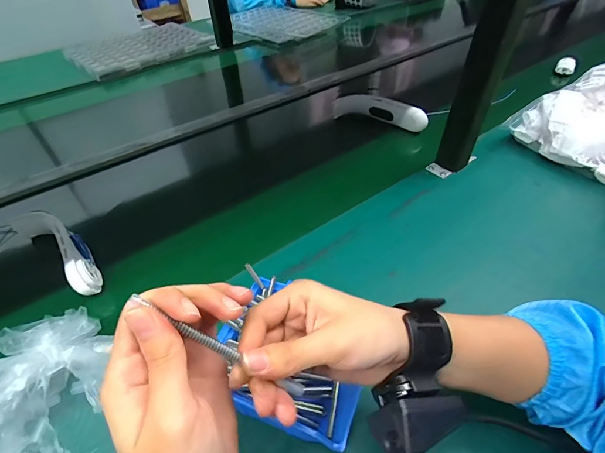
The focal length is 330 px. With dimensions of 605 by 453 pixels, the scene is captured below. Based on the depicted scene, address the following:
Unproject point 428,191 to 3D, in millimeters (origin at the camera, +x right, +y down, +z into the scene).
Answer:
(220, -62, 577)

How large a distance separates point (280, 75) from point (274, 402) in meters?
1.938

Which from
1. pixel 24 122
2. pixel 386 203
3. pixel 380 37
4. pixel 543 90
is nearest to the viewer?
pixel 386 203

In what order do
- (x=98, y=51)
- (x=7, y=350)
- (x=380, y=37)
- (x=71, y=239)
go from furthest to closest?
(x=380, y=37)
(x=98, y=51)
(x=71, y=239)
(x=7, y=350)

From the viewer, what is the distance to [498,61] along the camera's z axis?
1.513 ft

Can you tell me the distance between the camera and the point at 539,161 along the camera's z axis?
0.606 meters

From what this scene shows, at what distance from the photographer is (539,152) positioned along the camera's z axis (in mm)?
613

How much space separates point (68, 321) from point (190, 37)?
3.644 ft

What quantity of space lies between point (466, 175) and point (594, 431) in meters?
0.417

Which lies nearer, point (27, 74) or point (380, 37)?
point (27, 74)

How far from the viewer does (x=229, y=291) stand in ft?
0.599

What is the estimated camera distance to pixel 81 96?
108.9cm

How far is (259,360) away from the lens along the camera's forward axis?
180 mm

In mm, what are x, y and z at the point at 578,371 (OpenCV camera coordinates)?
(208, 109, 249)

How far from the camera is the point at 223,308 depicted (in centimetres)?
17.0

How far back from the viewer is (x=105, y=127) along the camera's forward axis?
5.100 feet

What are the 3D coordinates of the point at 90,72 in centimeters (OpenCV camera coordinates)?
(-61.5, -44.9, 95.8)

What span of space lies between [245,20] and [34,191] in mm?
1060

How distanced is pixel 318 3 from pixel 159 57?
2.845 feet

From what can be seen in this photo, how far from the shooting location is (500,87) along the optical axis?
2.753 feet

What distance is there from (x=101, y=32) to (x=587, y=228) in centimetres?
169.1

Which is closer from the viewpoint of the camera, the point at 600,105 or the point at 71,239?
the point at 71,239

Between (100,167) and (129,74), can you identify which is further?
(129,74)
